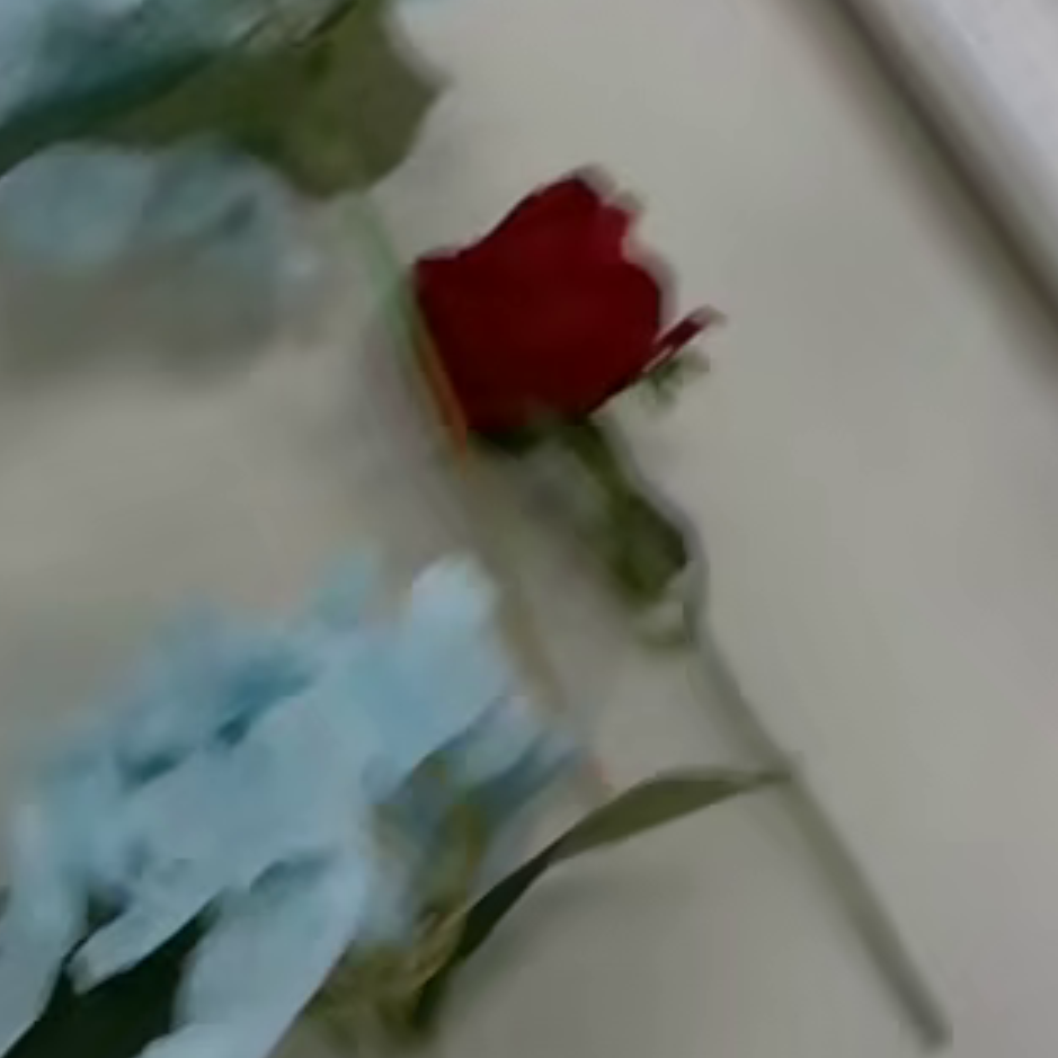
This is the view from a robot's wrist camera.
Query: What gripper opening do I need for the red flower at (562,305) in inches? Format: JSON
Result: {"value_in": 2.6}
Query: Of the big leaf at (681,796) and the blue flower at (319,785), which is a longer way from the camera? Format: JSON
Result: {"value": "big leaf"}
